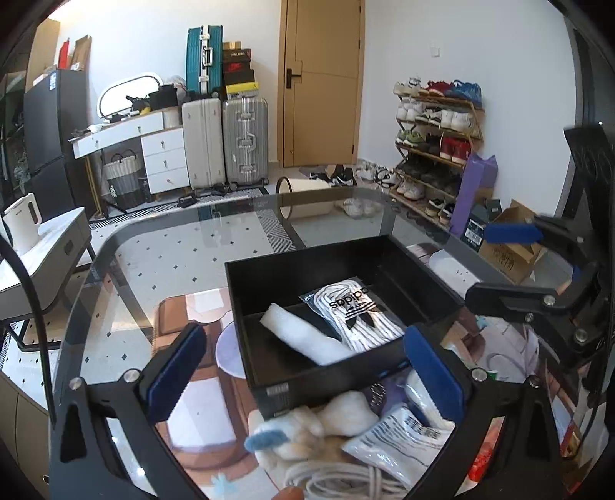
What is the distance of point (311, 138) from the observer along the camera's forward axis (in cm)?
226.5

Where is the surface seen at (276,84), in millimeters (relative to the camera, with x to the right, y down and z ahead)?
(-287, -1628, 1797)

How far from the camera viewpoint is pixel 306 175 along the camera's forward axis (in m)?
2.141

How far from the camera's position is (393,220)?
1.523 ft

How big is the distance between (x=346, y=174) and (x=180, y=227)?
5.528ft

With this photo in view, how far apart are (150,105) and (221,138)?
0.675m

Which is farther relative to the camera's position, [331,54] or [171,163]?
[331,54]

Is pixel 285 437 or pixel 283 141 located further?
pixel 283 141

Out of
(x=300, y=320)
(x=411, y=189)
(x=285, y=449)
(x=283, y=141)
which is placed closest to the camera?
(x=285, y=449)

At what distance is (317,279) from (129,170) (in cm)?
195.0

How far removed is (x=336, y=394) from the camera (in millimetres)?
156

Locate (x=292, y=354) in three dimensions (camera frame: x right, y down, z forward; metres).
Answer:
(-0.013, 0.088, 0.199)

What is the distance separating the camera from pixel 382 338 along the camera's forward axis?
0.625ft

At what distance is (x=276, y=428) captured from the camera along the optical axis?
12.7cm

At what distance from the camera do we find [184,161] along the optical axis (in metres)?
1.531

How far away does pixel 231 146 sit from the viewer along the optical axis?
159.0cm

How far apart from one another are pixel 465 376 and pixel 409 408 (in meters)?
0.122

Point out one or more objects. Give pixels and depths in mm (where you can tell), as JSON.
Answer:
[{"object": "black box", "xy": [308, 257], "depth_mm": 222}, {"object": "sealed white packet", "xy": [400, 442], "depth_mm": 123}, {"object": "glass table", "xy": [127, 277]}, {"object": "rolled white towel", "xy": [304, 340], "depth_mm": 179}]
